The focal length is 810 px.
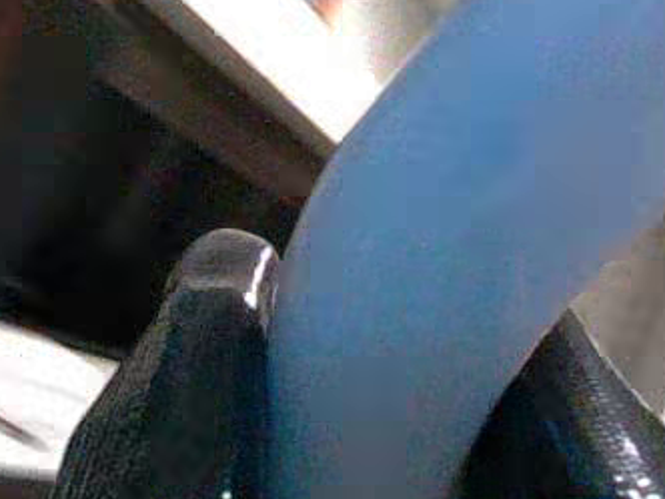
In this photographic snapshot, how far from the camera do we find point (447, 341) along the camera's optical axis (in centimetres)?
6.3

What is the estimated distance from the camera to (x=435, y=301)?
0.062m

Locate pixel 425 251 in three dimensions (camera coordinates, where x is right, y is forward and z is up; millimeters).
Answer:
(7, 61, 0)

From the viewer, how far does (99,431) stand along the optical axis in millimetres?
61

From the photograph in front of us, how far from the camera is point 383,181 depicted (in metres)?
0.062

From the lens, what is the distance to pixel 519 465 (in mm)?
65

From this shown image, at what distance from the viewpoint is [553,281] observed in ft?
0.203

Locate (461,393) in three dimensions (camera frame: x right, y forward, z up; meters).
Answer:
(0.010, 0.065, -0.011)

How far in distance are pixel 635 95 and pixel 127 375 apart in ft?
0.146

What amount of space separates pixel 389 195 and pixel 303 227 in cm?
1.1

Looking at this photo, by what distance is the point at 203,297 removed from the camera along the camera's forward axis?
0.072 metres

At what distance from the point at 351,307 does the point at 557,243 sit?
0.016 meters

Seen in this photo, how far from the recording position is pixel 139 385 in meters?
0.063

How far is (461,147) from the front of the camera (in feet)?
0.195

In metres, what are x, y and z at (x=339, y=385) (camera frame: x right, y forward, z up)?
(0.000, 0.065, -0.011)
